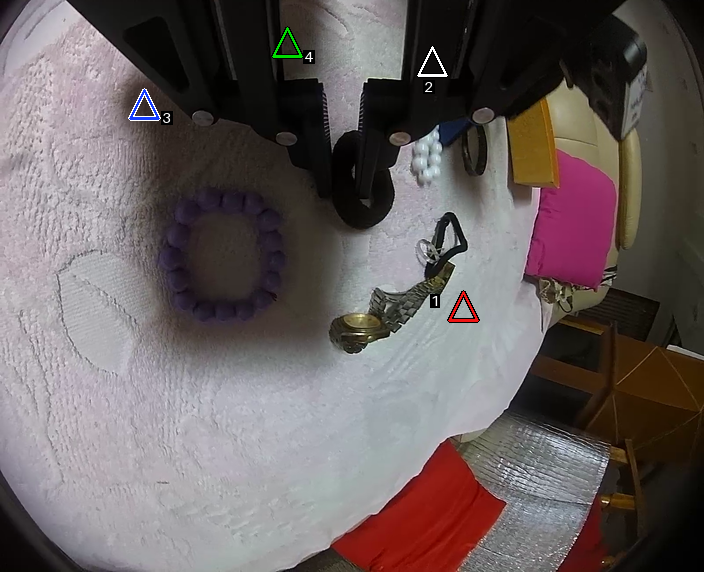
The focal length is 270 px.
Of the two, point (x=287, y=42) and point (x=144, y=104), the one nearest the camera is point (x=144, y=104).
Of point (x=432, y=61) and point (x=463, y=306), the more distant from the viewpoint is point (x=463, y=306).
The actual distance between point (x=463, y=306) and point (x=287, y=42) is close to 28 cm.
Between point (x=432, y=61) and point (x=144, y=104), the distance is 10 cm.
